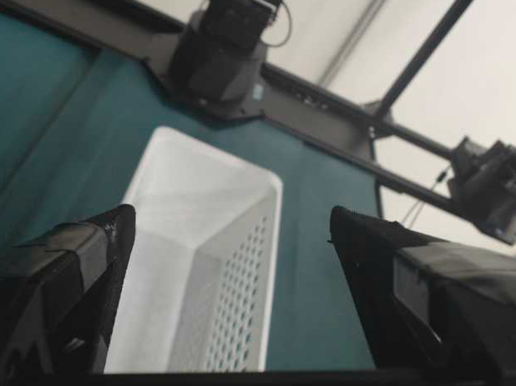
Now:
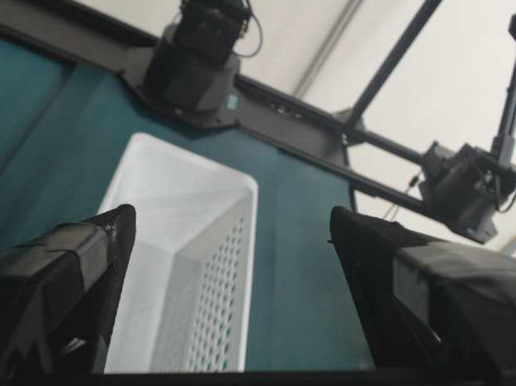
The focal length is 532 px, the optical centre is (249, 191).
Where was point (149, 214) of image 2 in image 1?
[169, 209]
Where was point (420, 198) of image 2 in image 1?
[447, 195]
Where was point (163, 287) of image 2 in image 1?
[182, 284]
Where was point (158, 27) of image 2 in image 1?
[184, 13]
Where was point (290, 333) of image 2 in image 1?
[310, 335]
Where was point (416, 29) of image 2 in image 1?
[451, 20]
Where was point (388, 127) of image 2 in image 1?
[416, 119]
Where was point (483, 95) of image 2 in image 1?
out of view
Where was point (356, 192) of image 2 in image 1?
[382, 187]
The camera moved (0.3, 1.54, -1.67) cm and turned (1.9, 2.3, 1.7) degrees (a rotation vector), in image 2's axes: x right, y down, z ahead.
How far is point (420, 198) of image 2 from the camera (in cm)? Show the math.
In image 1: (447, 195)
Lens distortion: small
With the camera's turn undone = (447, 195) rotated by (-1.9, -2.3, -1.7) degrees = (423, 207)
Disparity in y = 207 - 198 = 9 px, too small to triangulate
Depth ~ 99.9 cm
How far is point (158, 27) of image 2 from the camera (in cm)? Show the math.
In image 1: (184, 13)
Lens distortion: small
With the camera's turn undone = (184, 13) rotated by (-1.9, -2.3, -1.7) degrees = (158, 34)
Disparity in y = 34 - 27 = 7 px, too small to triangulate
Depth ~ 135.1 cm
